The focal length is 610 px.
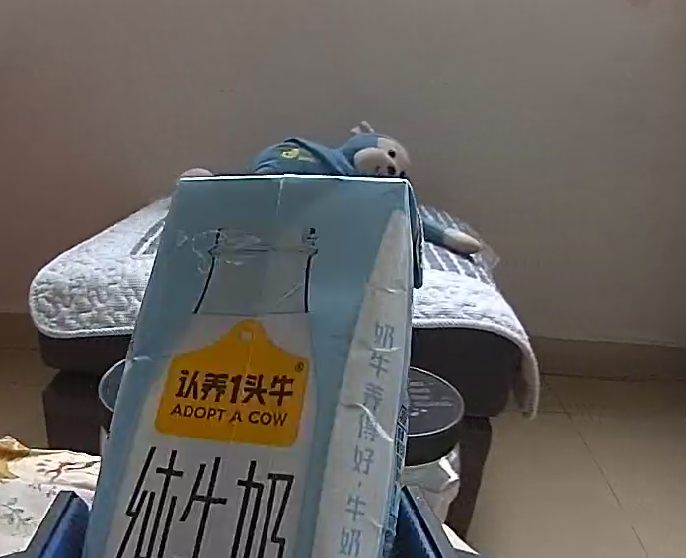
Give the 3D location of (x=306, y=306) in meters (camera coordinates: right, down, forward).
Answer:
(-0.006, 0.005, 0.103)

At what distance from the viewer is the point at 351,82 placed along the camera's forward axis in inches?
44.87

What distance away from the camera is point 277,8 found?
108.8cm

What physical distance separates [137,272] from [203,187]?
581 mm

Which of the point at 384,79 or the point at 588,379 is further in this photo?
the point at 588,379

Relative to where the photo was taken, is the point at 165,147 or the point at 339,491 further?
the point at 165,147

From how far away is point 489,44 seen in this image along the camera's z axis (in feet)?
3.695

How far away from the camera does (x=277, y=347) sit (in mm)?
100

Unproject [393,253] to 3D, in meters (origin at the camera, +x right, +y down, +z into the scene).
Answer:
(0.009, -0.005, 0.108)

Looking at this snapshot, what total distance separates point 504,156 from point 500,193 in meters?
0.076

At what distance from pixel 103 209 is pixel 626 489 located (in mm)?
1145

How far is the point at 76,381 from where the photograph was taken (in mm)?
686

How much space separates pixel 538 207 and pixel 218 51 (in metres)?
0.711

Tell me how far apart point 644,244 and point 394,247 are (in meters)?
1.344

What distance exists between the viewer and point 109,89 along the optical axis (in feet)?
3.650

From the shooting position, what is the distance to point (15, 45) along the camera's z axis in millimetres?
1064

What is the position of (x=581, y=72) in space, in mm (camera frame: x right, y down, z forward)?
(503, -431, 1146)

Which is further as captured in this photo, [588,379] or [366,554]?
[588,379]

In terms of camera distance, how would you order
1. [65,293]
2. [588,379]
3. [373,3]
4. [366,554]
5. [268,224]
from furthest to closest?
[588,379], [373,3], [65,293], [268,224], [366,554]

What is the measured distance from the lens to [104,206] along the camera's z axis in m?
1.187

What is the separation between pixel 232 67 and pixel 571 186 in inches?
28.58

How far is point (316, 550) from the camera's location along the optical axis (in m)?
0.086

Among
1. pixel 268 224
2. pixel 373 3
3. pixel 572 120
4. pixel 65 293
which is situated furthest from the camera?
pixel 572 120
